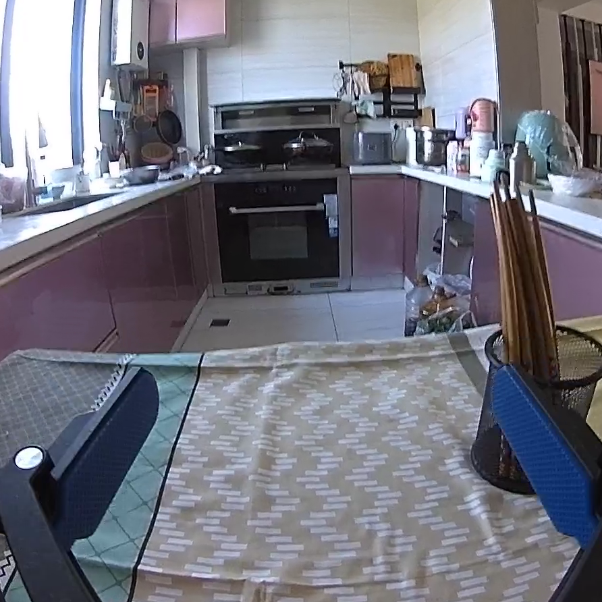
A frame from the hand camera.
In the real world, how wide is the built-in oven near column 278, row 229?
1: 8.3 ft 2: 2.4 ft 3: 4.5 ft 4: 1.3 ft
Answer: 2: 2.4 ft
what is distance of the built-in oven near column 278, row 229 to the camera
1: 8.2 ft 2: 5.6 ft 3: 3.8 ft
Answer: 1: 8.2 ft
